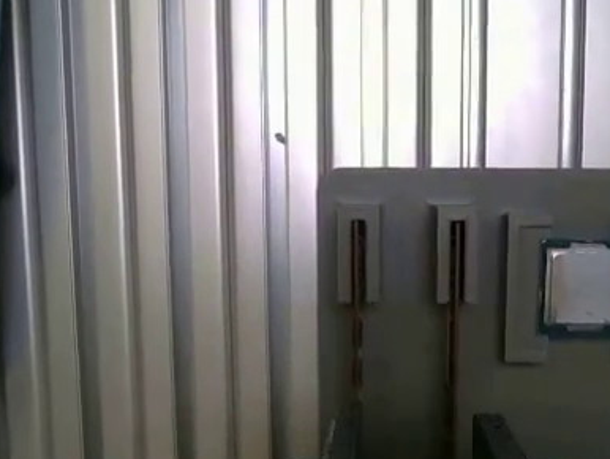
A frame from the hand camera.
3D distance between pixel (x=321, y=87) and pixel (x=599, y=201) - 11.9 centimetres
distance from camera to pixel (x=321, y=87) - 25.4 centimetres
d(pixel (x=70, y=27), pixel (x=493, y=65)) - 17.1 centimetres
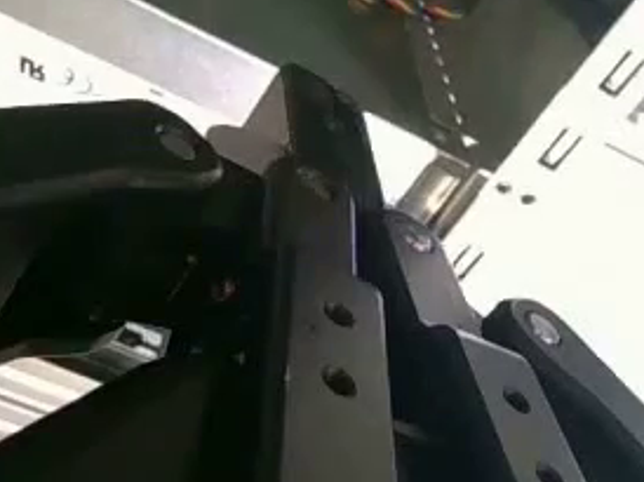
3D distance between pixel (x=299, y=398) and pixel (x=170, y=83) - 15.3 centimetres
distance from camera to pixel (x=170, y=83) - 21.8 centimetres
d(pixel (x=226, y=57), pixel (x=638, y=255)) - 30.1 centimetres
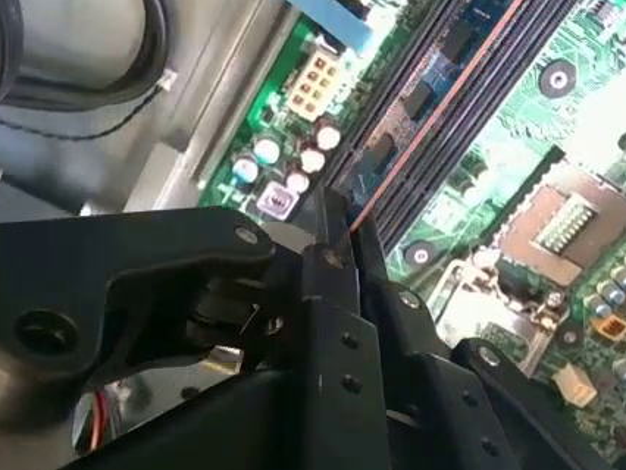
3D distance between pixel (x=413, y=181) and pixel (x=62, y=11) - 12.7 centimetres
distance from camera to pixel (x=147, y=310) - 9.5 centimetres
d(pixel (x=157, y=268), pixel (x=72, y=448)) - 3.0 centimetres
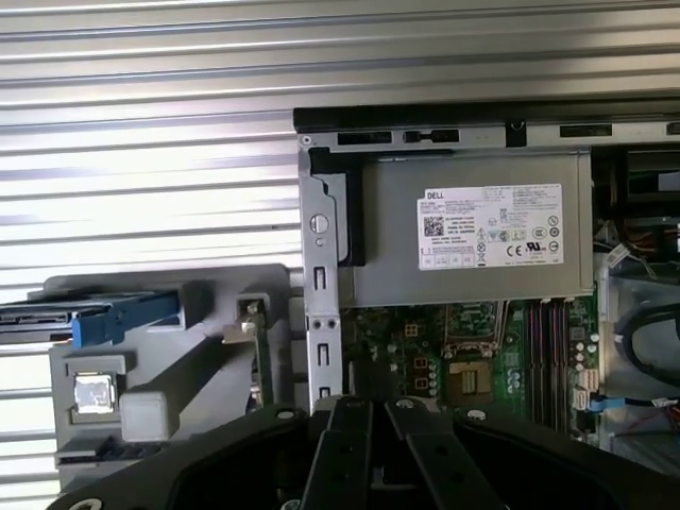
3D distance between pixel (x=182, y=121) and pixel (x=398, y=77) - 19.6 centimetres
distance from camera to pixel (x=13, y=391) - 38.4 centimetres
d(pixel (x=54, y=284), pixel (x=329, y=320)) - 30.1 centimetres
